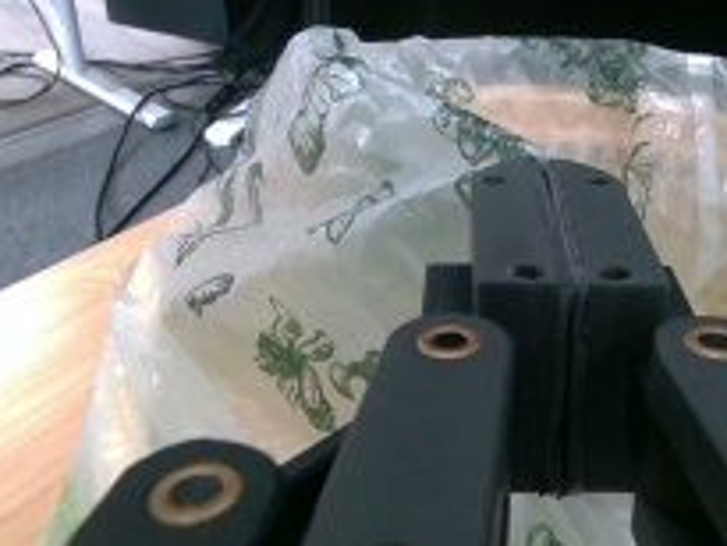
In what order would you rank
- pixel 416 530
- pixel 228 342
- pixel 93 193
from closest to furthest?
pixel 416 530, pixel 228 342, pixel 93 193

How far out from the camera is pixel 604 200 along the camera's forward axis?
0.110 m

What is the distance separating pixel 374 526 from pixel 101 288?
22.01 inches

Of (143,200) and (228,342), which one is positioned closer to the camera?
(228,342)

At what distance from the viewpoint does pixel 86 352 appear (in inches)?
21.10

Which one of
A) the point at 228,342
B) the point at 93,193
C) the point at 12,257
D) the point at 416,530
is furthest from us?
the point at 93,193

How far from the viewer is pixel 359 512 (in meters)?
0.057

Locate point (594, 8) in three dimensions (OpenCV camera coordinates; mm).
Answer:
(438, -504, 1403)

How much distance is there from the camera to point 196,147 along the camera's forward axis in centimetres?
190.9

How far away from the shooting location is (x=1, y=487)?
0.457 m

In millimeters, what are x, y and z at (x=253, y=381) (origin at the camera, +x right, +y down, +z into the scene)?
(-20, 21, 155)

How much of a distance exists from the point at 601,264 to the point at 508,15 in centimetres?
160.6

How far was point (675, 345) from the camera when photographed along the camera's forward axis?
0.244 feet

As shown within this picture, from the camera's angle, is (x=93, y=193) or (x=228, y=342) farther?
(x=93, y=193)

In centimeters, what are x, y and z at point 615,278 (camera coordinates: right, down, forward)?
(3.0, 0.1, 8.8)

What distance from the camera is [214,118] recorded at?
204.2 cm

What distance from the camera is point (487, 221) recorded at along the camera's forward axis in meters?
0.102

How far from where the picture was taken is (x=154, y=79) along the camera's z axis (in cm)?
219.8

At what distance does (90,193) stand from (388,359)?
1.829 metres

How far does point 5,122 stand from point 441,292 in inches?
83.68

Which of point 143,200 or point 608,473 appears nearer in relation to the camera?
point 608,473

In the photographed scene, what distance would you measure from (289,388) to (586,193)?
0.070 m

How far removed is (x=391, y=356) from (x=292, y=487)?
0.62 inches
